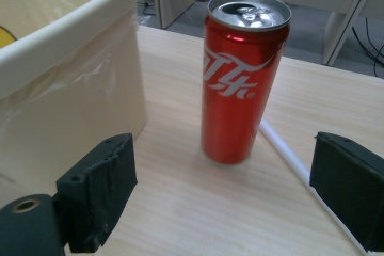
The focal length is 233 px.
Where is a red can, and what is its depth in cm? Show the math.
Pixel: (240, 80)
Opposite edges: (203, 80), (272, 82)
Span in pixels = √((272 - 203)² + (82 - 80)²) = 69 px
True span ≈ 5.3 cm
Depth = focal length · true span / span in pixels = 233 · 5.3 / 69 = 17.9 cm
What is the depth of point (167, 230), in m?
0.199
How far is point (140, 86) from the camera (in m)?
0.234
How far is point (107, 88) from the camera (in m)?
0.181
